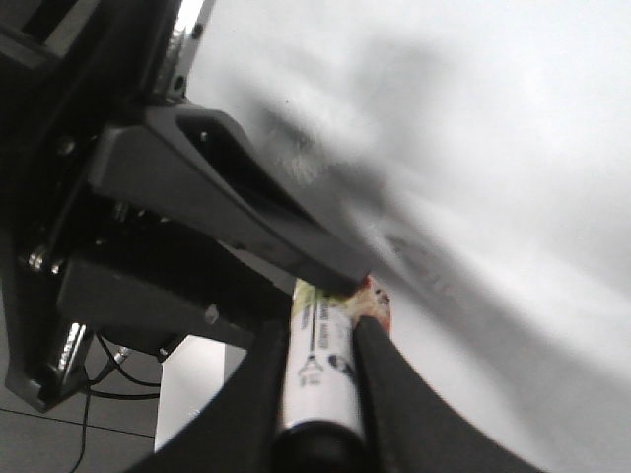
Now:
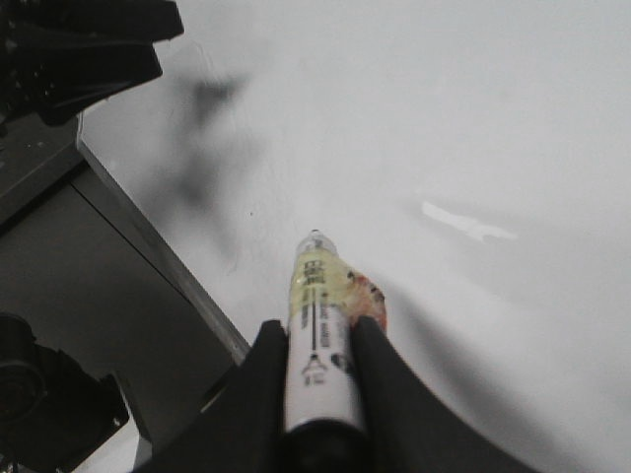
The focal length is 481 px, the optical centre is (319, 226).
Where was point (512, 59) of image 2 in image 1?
out of view
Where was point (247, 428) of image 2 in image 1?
on the gripper
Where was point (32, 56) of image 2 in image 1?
out of view
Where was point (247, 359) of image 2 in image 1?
on the gripper
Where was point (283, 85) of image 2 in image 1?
out of view
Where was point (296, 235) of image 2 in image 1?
[339, 117]
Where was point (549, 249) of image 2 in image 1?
out of view
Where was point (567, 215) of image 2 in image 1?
out of view
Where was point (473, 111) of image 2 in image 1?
out of view
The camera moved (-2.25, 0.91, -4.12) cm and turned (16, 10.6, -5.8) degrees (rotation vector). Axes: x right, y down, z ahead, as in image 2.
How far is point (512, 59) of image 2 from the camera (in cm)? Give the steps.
Same point in image 1: out of view, so can't triangulate
Estimated depth ≈ 19.7 cm
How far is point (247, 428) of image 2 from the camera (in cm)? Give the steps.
Same point in image 1: it moves with the camera, so can't triangulate
Estimated depth ≈ 7.2 cm
